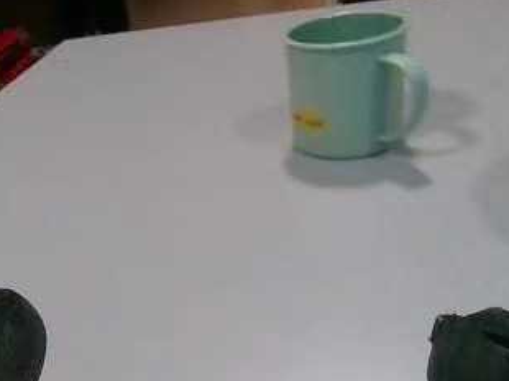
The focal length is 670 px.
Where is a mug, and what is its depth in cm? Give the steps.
Position in the image: (350, 82)
Opposite edges: (290, 90), (426, 80)
Size in pixels = √((426 − 290)² + (90 − 80)²) = 136 px
Physical size ≈ 8.5 cm
Distance = focal length × physical size ÷ size in pixels = 670 × 8.5 ÷ 136 = 41.9 cm
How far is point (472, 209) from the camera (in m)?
0.369
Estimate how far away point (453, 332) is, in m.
0.088
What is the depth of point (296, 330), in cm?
31.2
